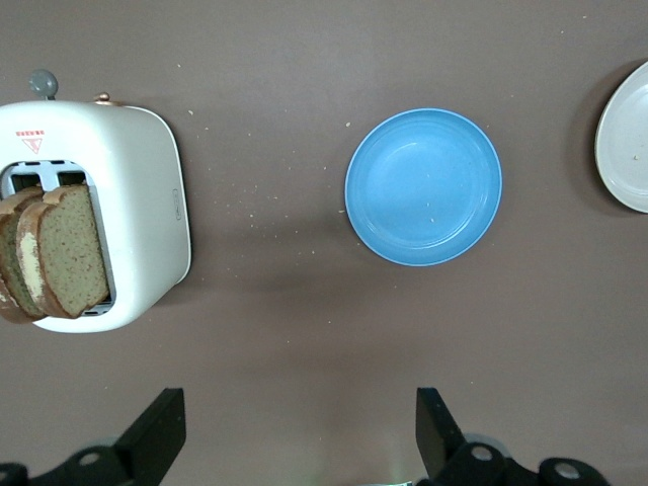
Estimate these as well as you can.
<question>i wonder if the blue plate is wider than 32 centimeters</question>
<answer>nope</answer>
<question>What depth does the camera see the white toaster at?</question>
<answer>38.9 centimeters</answer>
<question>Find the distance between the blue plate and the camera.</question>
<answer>51.1 centimeters</answer>
